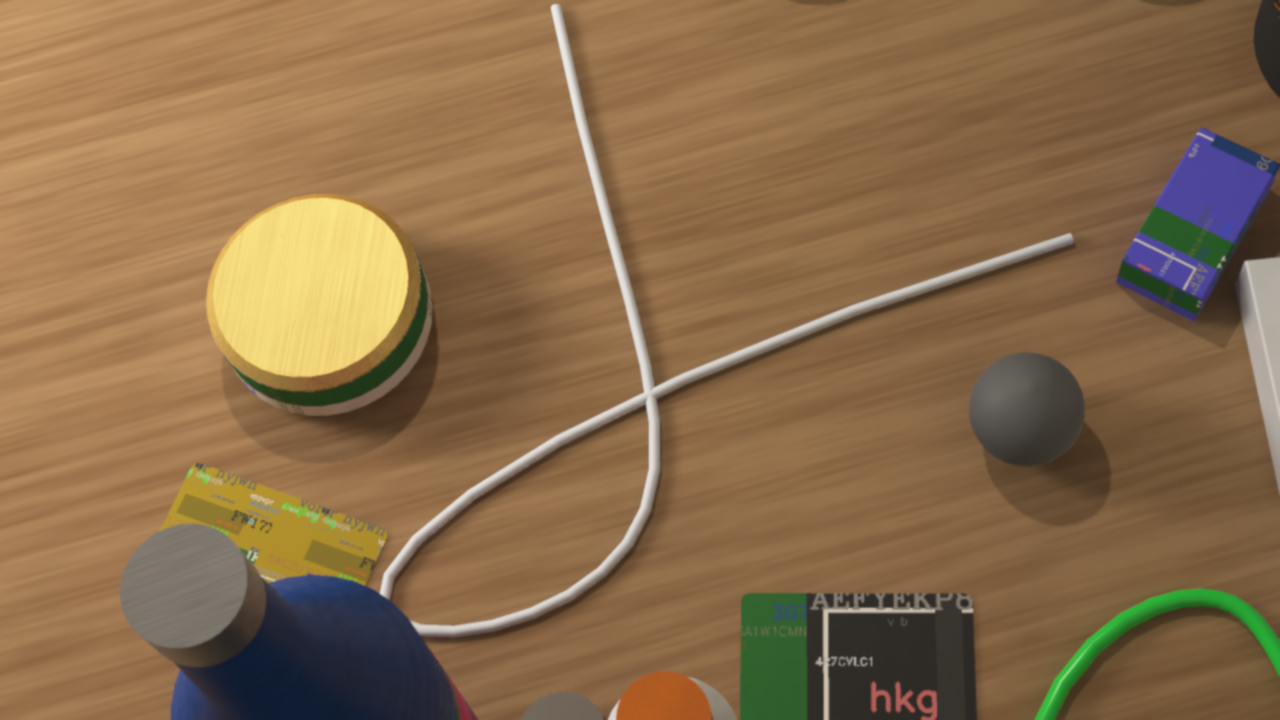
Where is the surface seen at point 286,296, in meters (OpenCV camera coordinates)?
(-0.138, -0.025, 0.804)

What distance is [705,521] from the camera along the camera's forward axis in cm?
79.0

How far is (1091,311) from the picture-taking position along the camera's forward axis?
809mm

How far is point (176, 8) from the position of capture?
2.966 ft

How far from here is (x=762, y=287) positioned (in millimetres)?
826

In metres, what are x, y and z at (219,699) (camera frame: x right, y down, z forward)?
(-0.105, 0.085, 0.517)

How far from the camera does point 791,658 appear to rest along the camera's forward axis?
76.5 centimetres

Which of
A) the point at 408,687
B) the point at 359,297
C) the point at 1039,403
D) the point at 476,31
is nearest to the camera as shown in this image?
the point at 408,687

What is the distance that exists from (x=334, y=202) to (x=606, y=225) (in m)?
0.11

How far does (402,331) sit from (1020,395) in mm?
236

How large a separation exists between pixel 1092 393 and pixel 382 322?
0.902 feet

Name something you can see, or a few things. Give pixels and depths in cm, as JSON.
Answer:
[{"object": "can", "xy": [320, 304], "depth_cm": 80.2}, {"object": "ball", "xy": [1026, 409], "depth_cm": 75.2}]

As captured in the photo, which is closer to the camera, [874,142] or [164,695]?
[164,695]

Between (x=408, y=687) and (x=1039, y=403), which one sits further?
(x=1039, y=403)

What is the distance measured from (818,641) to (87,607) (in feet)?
0.92

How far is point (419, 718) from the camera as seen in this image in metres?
0.57

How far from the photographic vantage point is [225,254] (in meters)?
0.81

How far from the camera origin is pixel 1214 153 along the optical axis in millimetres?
807
